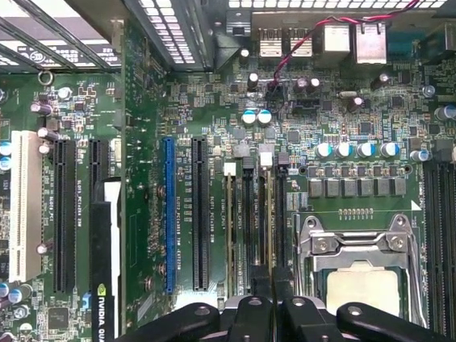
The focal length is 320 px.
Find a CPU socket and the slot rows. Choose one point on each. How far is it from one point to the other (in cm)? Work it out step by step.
CPU socket: pixel (361, 282), depth ~ 18.9 cm
Slot rows: pixel (248, 226), depth ~ 19.4 cm
Gap in the image plane ~ 7.4 cm
Depth gap = 19.4 - 18.9 = 0.5 cm
Distance = sqrt(gap in the image plane**2 + depth gap**2) = sqrt(7.4**2 + 0.5**2) = 7.4 cm
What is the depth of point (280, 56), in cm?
18.7
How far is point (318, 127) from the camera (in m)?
0.200
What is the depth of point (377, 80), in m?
0.195
